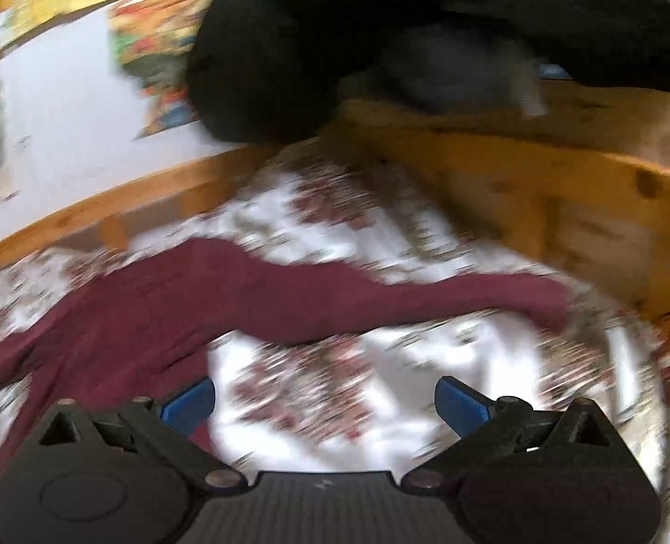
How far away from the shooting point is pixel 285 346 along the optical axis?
1.177 ft

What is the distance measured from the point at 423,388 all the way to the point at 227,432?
18.3 centimetres

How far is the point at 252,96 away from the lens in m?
0.397

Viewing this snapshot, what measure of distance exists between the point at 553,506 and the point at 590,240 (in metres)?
0.323

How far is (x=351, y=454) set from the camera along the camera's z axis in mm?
244

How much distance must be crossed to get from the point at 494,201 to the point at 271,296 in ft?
0.970

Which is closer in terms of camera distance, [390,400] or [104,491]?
[104,491]

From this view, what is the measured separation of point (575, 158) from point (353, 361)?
27.9 centimetres

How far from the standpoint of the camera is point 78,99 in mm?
533

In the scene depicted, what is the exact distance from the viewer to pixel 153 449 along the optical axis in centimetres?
6.0

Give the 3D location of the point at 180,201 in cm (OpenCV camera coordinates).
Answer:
(-31.6, -15.0, 65.1)

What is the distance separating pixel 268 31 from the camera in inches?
13.35

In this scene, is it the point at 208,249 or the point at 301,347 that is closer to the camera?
the point at 301,347

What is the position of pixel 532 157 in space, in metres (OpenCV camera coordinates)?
(0.200, -0.119, 0.294)

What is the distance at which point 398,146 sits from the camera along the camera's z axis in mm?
520

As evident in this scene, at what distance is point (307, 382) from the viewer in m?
0.313

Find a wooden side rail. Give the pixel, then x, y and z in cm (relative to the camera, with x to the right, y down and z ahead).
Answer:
(530, 183), at (20.5, -9.6, 31.2)

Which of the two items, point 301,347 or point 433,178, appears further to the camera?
point 433,178
